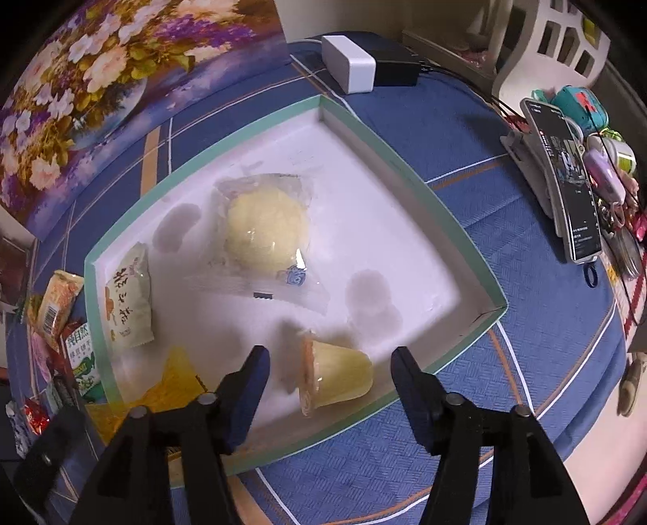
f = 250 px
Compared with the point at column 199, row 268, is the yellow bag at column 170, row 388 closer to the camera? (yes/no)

yes

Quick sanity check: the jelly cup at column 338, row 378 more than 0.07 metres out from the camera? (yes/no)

yes

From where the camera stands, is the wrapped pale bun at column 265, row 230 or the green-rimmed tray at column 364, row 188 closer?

the wrapped pale bun

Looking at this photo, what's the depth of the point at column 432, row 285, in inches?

about 6.3 inches

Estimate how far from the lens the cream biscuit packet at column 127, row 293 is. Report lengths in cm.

about 15.9 centimetres

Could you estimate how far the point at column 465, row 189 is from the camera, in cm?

about 17.8 centimetres

